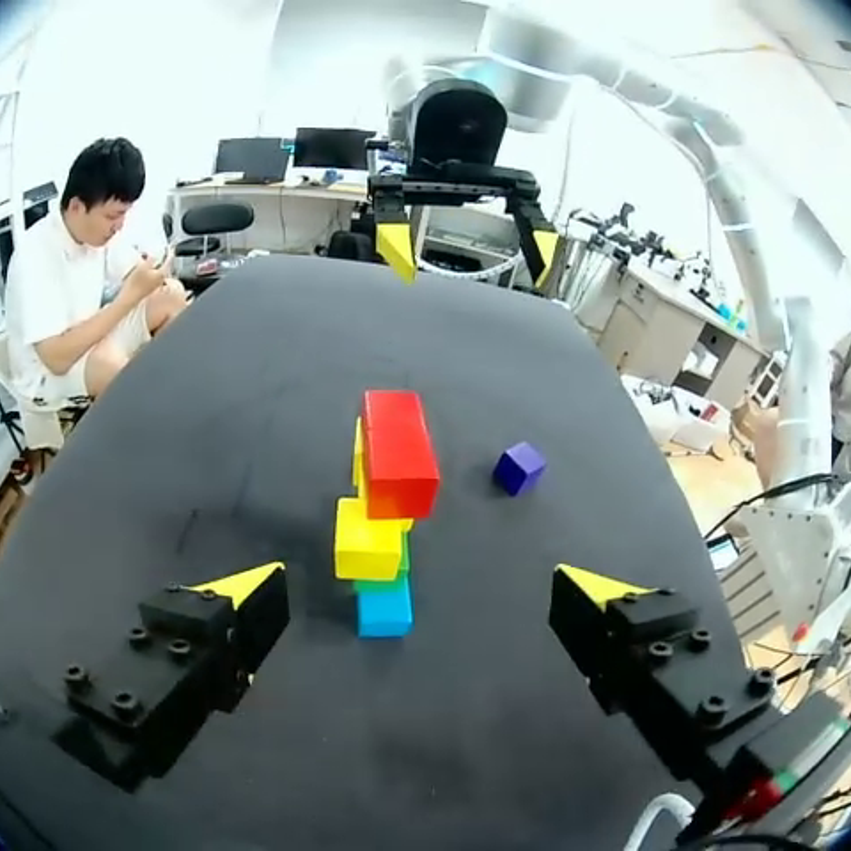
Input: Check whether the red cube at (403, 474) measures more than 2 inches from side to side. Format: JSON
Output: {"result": false}
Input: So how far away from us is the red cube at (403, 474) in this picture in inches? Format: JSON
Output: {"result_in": 6.2}
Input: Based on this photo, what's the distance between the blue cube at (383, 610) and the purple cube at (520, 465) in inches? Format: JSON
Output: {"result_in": 6.7}
